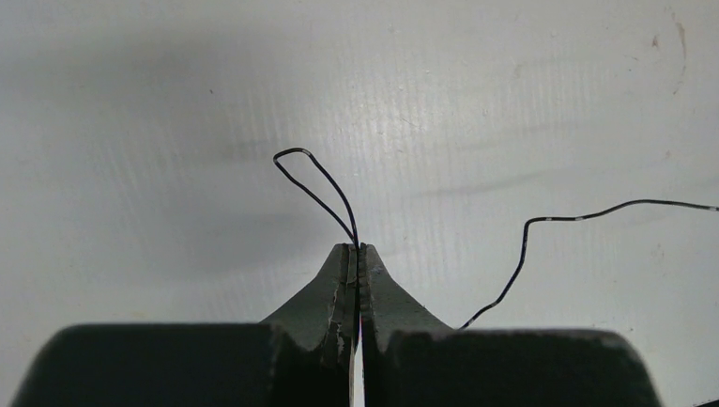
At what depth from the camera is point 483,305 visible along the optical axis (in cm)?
21.9

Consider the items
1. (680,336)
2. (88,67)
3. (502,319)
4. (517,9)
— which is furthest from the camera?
(680,336)

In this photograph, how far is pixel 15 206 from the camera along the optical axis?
0.166 metres

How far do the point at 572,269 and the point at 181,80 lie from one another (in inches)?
8.67

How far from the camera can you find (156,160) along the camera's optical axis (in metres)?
0.173

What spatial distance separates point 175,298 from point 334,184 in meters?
0.091

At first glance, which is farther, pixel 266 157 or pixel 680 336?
pixel 680 336

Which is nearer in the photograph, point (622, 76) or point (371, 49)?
point (371, 49)

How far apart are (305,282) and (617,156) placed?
179 mm

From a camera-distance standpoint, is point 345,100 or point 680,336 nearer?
point 345,100

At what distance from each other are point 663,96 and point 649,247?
0.280 ft

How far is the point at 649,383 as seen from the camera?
1.20 inches

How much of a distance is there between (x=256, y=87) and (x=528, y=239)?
0.516 feet

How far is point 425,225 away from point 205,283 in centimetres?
11.0

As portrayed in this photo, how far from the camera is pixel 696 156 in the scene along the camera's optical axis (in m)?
0.225

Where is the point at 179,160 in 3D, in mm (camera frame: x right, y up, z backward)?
(-79, 19, -175)

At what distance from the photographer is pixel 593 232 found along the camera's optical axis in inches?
8.76

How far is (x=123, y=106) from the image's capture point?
0.545 feet

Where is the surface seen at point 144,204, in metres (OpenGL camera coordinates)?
(-0.095, -0.001, -0.176)

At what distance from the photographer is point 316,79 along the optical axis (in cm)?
17.9

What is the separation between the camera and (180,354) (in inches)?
1.25

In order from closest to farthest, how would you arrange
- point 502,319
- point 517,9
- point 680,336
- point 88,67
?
point 88,67 < point 517,9 < point 502,319 < point 680,336

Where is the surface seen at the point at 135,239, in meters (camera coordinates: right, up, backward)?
(-0.100, -0.016, -0.178)
